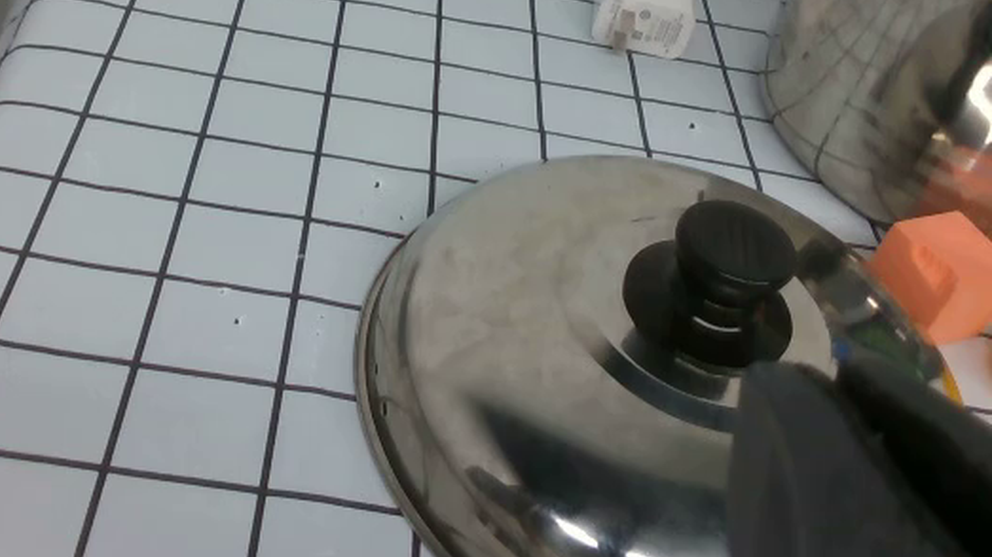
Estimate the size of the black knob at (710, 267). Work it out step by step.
True span: about 5.1 cm
Opposite edges: (702, 363), (717, 201)
Span in pixels = sqrt((717 - 702)^2 + (363 - 201)^2) = 163 px
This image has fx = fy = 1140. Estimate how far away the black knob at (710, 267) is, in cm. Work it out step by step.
Distance = focal length * true span / span in pixels = 1140 * 5.1 / 163 = 35.7 cm
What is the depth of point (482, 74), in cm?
55.8
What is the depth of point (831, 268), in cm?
43.1
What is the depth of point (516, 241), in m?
0.398
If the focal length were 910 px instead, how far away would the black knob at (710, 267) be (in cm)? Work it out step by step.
Distance = focal length * true span / span in pixels = 910 * 5.1 / 163 = 28.5 cm
